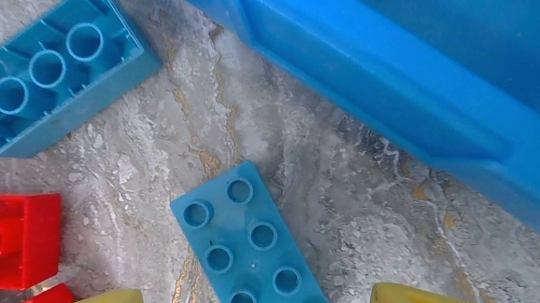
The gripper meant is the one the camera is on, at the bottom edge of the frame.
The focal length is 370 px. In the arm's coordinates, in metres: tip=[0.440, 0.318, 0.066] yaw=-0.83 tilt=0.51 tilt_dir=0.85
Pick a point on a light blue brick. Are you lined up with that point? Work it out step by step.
Light blue brick: at (253, 276)
Where the gripper would land: (260, 277)
Error right in the image ≈ -0.002 m
Error up in the image ≈ 0.001 m
Image right, in the arm's axes = (cos(yaw), sin(yaw)) = (cos(-0.83), sin(-0.83)) = (0.675, -0.738)
Image up, in the arm's axes = (-sin(yaw), cos(yaw)) = (0.738, 0.675)
Move = error right × image right + error up × image up = -0.002 × (0.675, -0.738) + 0.001 × (0.738, 0.675) = (-0.001, 0.002) m
Target = tip + move = (0.440, 0.318) + (-0.001, 0.002) = (0.439, 0.320) m
Length of the move = √((-0.001)² + 0.002²) = 0.002 m
Lined up (within 0.02 m)? 0.002 < 0.02, so yes
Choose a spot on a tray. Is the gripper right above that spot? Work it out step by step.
Tray: at (373, 80)
Where the gripper would land: (260, 277)
Error right in the image ≈ 0.029 m
Error up in the image ≈ 0.054 m
Image right, in the arm's axes = (cos(yaw), sin(yaw)) = (cos(-0.83), sin(-0.83)) = (0.675, -0.738)
Image up, in the arm's axes = (-sin(yaw), cos(yaw)) = (0.738, 0.675)
Move = error right × image right + error up × image up = 0.029 × (0.675, -0.738) + 0.054 × (0.738, 0.675) = (0.059, 0.015) m
Target = tip + move = (0.440, 0.318) + (0.059, 0.015) = (0.499, 0.333) m
Length of the move = √(0.059² + 0.015²) = 0.061 m
Lined up (within 0.02 m)? 0.061 ≥ 0.02, so no
